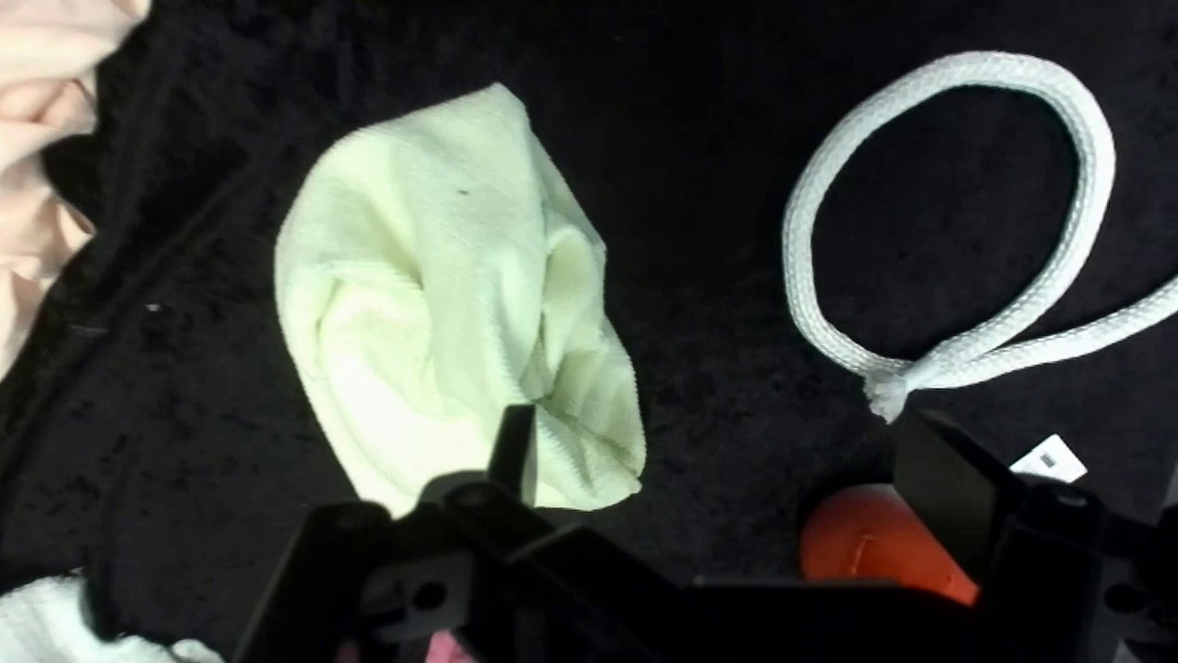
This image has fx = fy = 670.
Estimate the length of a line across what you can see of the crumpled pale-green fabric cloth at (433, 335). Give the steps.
True size ≈ 15.6 cm
Edge pixels: (300, 380), (603, 278)
Size in the image = √((603 − 300)² + (380 − 278)²) = 320 px
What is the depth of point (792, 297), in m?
0.34
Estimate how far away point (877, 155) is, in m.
0.32
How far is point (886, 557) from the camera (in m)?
0.32
